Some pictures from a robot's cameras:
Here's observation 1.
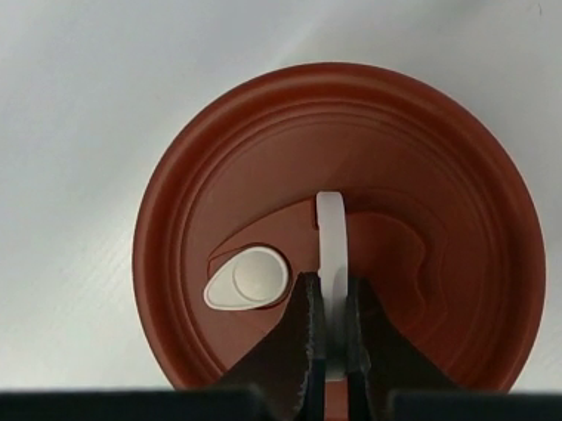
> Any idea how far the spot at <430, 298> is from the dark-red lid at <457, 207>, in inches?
0.9 inches
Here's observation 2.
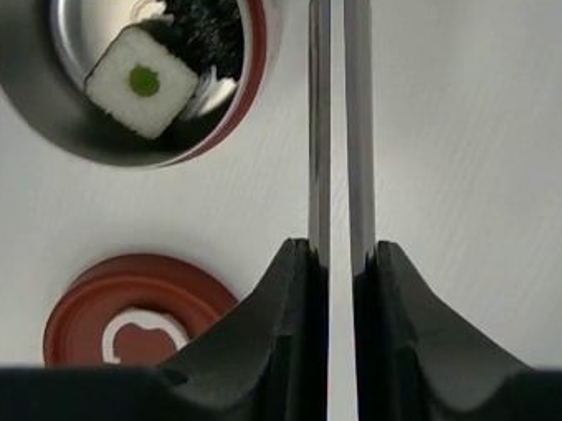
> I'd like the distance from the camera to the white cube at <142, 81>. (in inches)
11.4 inches
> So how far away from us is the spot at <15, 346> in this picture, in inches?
15.5 inches
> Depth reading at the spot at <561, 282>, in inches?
12.7 inches
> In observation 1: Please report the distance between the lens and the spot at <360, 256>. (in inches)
5.7 inches
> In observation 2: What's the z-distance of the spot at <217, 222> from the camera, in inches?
13.4 inches
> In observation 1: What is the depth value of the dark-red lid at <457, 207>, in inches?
5.5 inches
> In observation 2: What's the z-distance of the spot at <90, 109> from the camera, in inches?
12.1 inches
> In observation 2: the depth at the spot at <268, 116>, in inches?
12.4 inches
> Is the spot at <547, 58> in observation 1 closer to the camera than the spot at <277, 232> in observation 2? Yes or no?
yes
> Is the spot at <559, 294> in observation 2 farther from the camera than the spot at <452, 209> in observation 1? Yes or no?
yes
